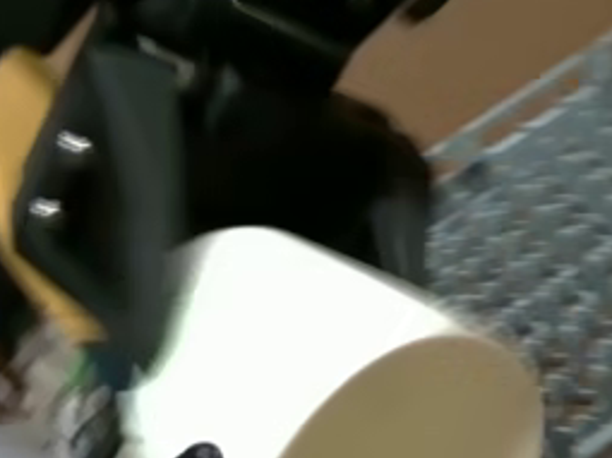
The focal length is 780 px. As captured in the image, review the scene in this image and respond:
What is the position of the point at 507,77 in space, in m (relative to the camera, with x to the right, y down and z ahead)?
(0.263, -0.196, 0.981)

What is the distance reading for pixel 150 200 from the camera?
182mm

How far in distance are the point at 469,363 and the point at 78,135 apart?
0.391 ft

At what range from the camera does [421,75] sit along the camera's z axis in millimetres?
966

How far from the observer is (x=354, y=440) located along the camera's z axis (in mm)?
130

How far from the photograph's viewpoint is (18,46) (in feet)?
0.915

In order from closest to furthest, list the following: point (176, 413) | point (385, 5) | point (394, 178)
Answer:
1. point (176, 413)
2. point (385, 5)
3. point (394, 178)

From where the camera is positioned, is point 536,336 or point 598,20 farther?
point 598,20

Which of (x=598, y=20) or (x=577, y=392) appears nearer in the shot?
(x=577, y=392)

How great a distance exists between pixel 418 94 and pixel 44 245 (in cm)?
81.7

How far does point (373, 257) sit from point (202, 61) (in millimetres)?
76

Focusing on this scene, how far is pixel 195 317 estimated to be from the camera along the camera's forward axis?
0.170 m

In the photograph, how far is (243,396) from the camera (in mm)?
141

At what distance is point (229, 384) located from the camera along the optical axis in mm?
146

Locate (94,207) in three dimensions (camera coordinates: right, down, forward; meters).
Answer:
(-0.053, -0.006, 0.210)

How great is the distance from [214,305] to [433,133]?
862 mm

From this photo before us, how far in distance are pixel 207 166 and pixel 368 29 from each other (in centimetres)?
6.2

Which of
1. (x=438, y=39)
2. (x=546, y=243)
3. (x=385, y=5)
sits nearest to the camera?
(x=385, y=5)

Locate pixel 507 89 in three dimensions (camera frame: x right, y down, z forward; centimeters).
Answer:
(26.5, -18.2, 98.9)

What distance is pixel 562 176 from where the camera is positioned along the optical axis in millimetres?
827

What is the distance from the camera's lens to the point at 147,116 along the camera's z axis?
0.189 meters

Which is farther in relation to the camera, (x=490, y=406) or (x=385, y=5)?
(x=385, y=5)

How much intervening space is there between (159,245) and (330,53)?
8.3 centimetres
